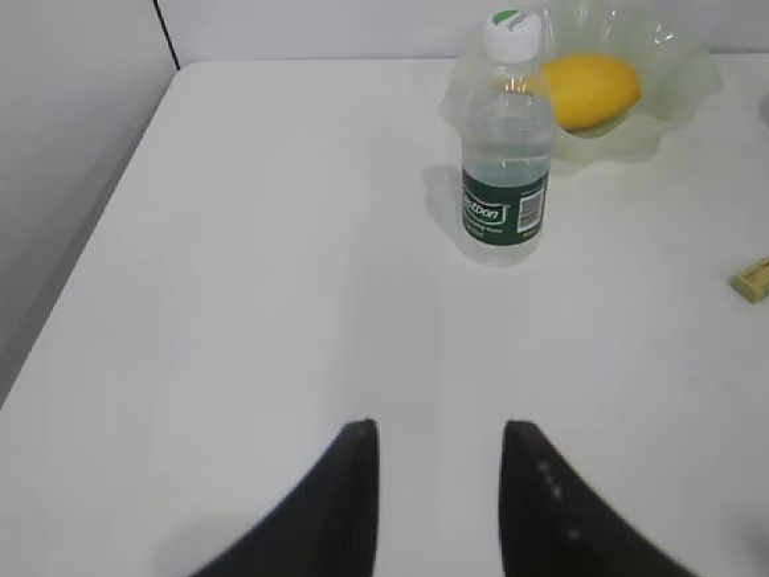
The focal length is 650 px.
| TCP approach distance the bottle at (507, 129) (inches) | 12 |
| TCP approach distance the yellow eraser at (765, 277) (inches) | 12 |
| the yellow eraser at (765, 277) left-right relation to gripper | right |
| the bottle at (507, 129) horizontal side vs hand | right |
